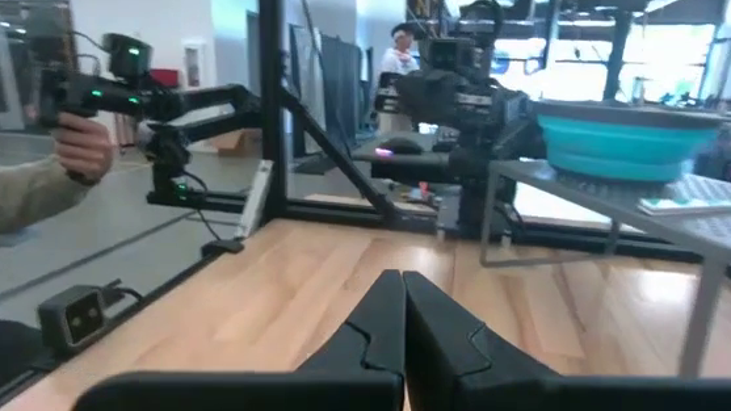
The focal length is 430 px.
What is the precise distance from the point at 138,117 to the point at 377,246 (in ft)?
1.54

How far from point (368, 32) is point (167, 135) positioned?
404.3 cm

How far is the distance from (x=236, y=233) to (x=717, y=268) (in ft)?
2.03

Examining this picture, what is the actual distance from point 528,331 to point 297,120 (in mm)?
498

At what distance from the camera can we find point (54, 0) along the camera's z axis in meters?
4.60

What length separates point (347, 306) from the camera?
493mm

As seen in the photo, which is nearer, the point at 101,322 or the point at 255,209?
the point at 101,322

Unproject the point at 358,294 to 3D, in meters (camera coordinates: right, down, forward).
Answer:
(-0.008, 0.109, 0.519)

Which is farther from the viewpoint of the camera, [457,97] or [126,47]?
[126,47]

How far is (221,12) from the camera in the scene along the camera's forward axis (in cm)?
501.9

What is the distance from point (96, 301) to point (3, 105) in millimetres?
5693

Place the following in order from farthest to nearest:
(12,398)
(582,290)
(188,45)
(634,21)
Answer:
(188,45), (634,21), (582,290), (12,398)

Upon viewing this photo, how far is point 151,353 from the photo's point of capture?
39.6cm

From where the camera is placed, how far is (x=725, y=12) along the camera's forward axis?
12.744 feet

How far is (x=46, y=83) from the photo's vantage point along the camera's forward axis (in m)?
0.59

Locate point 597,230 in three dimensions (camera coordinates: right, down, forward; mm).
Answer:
(395, 43, 718)

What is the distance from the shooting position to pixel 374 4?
14.337 ft

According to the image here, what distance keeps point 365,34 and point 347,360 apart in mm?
4759

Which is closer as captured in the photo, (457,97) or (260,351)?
(260,351)

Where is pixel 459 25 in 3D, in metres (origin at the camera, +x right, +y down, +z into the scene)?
(0.135, -0.256, 0.609)

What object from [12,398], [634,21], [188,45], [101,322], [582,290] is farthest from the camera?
[188,45]

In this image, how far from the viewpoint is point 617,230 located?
0.66m

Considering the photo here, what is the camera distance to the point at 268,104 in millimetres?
736
